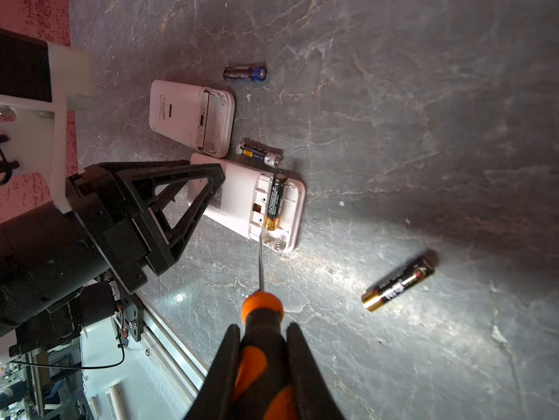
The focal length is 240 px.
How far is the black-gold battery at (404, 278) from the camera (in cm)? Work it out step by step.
Actual size ≈ 4.3 cm
Opposite edges: (363, 306), (428, 263)
Apparent size = √((428 − 363)² + (306 − 263)²) = 78 px
Distance = focal length × actual size ÷ apparent size = 240 × 4.3 ÷ 78 = 13.2 cm
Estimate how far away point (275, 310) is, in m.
0.090
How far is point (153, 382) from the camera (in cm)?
38.7
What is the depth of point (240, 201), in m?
0.193
